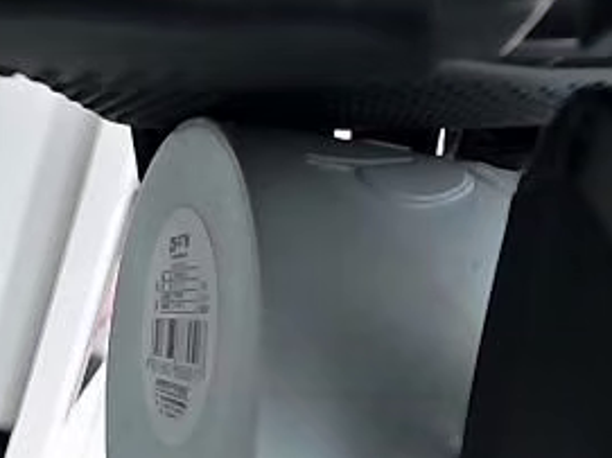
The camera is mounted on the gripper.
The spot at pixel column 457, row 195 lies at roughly 90 millimetres from the camera.
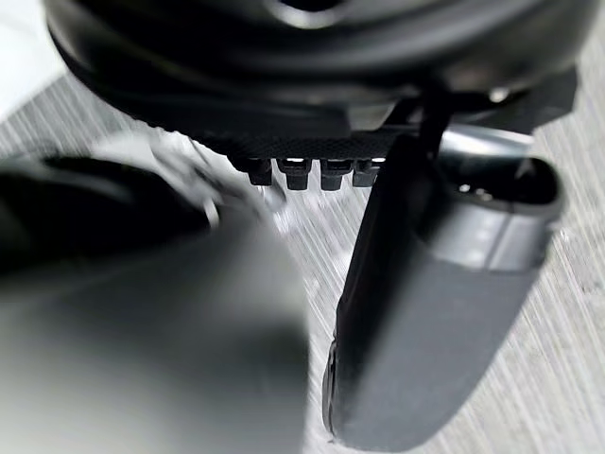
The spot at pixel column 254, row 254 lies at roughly 139 millimetres from the camera.
